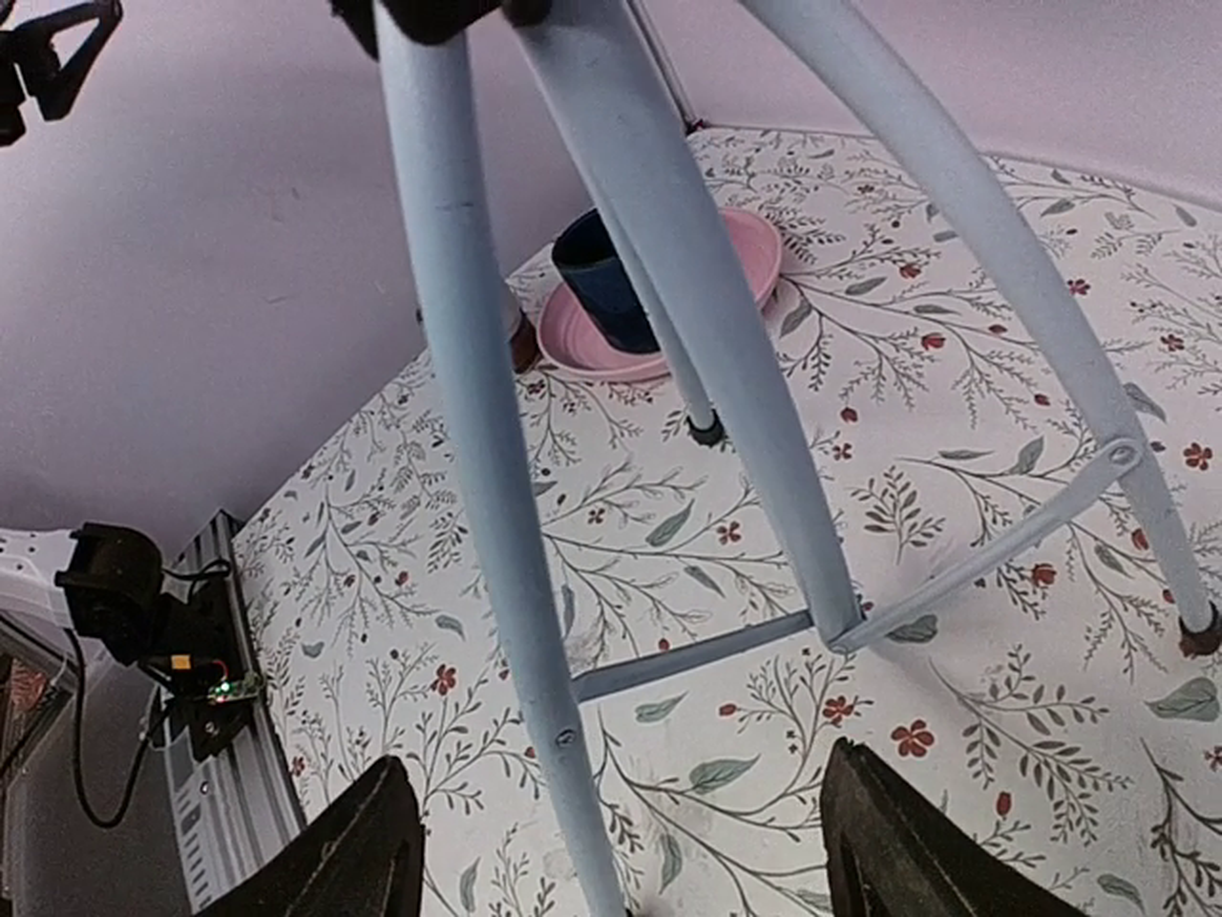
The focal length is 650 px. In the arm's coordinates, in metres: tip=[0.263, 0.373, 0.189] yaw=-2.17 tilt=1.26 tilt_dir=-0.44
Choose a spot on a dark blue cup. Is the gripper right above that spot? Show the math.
Dark blue cup: at (625, 335)
Going straight down, the gripper lands at: (819, 879)
Offset right in the image ≈ -0.060 m
Offset up in the image ≈ 0.344 m
Image right, in the arm's axes = (cos(yaw), sin(yaw)) = (cos(-2.17), sin(-2.17)) = (-0.564, -0.826)
Image up, in the arm's axes = (-sin(yaw), cos(yaw)) = (0.826, -0.564)
Move = offset right × image right + offset up × image up = -0.060 × (-0.564, -0.826) + 0.344 × (0.826, -0.564) = (0.318, -0.144) m
New position = tip + move = (0.263, 0.373) + (0.318, -0.144) = (0.581, 0.229) m
Length of the move = √(0.318² + (-0.144)²) = 0.349 m
Lined up (within 0.02 m)? 0.349 ≥ 0.02, so no
